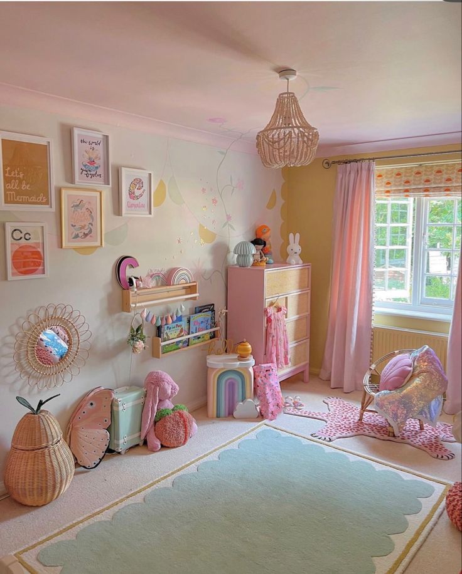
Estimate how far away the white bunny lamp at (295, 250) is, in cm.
438.3
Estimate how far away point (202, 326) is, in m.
3.824
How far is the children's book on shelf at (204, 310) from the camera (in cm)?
392.6
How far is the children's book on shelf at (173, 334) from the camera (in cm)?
360.4
